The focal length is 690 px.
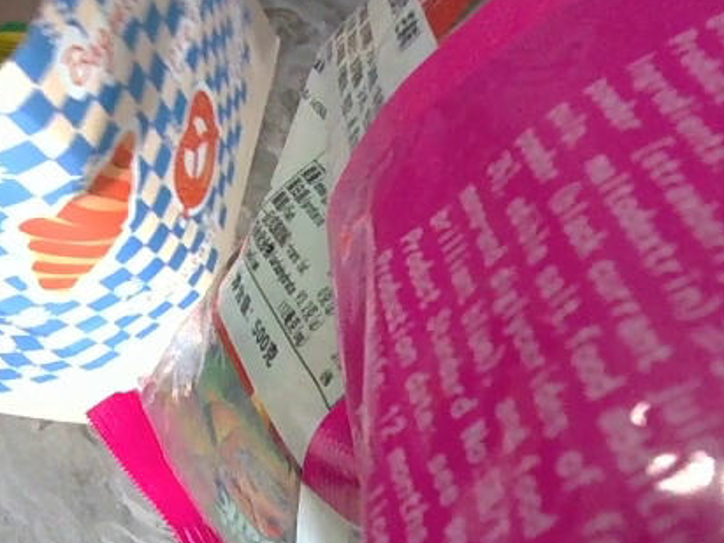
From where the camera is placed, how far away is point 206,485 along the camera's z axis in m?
0.137

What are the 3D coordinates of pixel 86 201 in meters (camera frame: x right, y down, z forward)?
(-0.090, -0.023, 0.237)

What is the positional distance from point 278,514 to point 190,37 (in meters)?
0.224

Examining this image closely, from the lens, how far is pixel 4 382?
0.330 metres

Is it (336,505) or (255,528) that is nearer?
(336,505)

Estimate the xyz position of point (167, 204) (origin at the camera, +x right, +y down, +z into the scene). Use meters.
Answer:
(-0.077, -0.026, 0.284)

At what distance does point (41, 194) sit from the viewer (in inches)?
8.79

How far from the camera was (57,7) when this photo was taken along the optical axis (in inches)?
7.82

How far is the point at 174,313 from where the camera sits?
0.337m

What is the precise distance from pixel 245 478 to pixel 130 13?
17.3 centimetres

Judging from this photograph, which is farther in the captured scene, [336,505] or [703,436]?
[336,505]

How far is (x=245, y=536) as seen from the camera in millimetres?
126

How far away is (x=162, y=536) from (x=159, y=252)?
19.8 cm

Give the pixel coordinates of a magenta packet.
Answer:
(652, 336)

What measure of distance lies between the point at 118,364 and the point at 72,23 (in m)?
0.177

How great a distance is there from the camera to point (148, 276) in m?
0.297

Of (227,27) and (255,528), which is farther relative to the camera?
(227,27)

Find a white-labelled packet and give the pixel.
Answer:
(283, 264)

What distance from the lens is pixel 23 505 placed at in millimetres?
421
